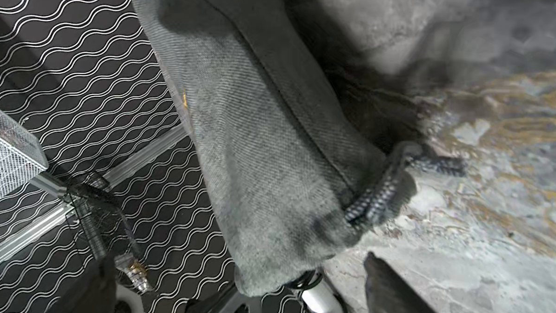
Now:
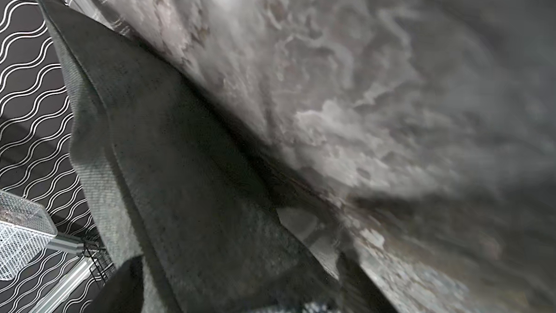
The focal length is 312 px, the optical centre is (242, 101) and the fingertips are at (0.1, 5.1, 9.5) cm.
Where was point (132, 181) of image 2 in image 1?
[260, 52]
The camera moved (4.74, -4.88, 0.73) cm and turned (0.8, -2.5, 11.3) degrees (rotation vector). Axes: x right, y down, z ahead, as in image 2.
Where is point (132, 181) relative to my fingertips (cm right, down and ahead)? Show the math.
Match in image 1: (260, 52)
Lens distortion: small
Without the rotation = (260, 52) rotated by (-0.8, 2.5, -11.3) degrees = (264, 52)
Disparity in x = 264 - 132 = 132 px
Pixels from centre = 264 - 242 = 22 px
Depth = (focal length * move right - pixels from centre * move ahead) / disparity = (312 * 4.74 - 22 * 0.73) / 132 = (1478.88 - 16.06) / 132 = 1462.82 / 132 = 11.1 cm
Right of the camera = (x - centre x) * depth / focal length = (132 - 242) * 11.1 / 312 = -3.9 cm
Down from the camera = (y - centre y) * depth / focal length = (181 - 101) * 11.1 / 312 = 2.8 cm
Offset = (right, down, depth) - fingertips = (-3.9, 2.8, 11.1) - (0.1, 5.1, 9.5) = (-4.0, -2.3, 1.6) cm
Would closing now pinch that exact spot? no
